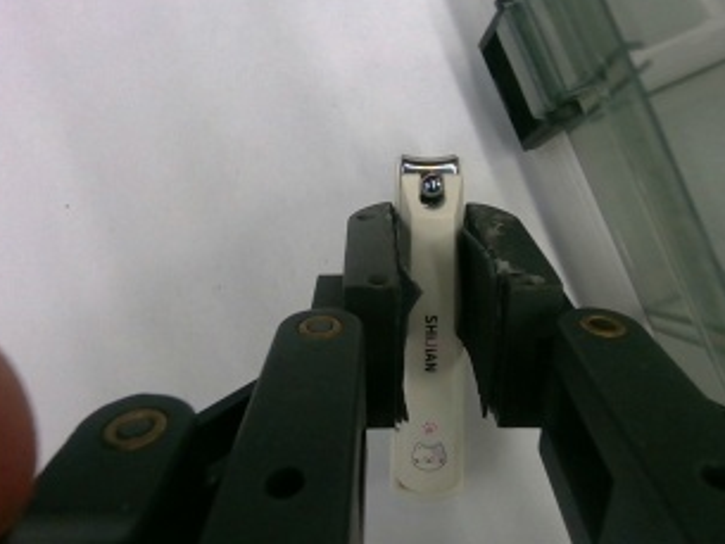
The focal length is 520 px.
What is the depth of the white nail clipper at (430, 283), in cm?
9.8
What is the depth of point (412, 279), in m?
0.096
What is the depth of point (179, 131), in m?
0.126
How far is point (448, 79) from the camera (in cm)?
12.2
